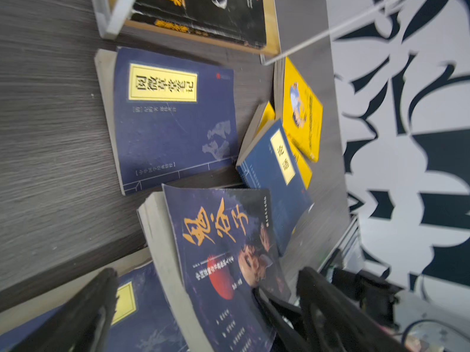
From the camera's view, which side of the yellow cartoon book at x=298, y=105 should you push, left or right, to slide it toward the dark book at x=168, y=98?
Right.
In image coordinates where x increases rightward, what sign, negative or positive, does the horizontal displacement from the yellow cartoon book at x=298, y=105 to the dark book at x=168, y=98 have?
Negative.
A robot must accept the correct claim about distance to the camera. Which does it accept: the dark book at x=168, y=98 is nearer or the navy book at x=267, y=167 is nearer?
The dark book is nearer.
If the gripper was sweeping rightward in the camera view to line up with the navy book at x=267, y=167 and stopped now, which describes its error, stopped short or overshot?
Stopped short.
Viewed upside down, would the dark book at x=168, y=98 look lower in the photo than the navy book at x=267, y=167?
Yes.
